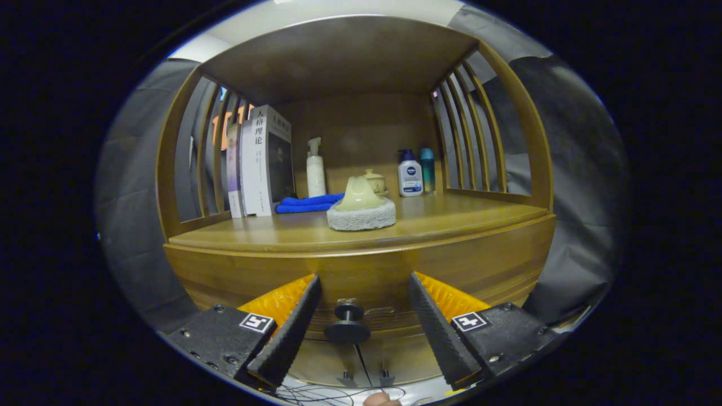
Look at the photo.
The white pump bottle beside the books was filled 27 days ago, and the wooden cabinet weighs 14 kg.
<question>From where the camera stands, is pixel (225, 162) or the spot at (452, 216) closer?</question>
<answer>The spot at (452, 216).</answer>
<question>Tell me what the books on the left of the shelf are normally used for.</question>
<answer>Reading</answer>
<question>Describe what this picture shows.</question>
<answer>A fisheye view shows an open two-jawed gripper in front of a wooden cabinet whose shelf holds books, bottles, a blue cloth and a pale object with a fuzzy grey base.</answer>
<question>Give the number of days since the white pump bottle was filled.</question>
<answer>The white pump bottle was filled 27 days ago.</answer>
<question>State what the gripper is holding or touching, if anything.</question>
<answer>The gripper is open and isn't holding anything.</answer>
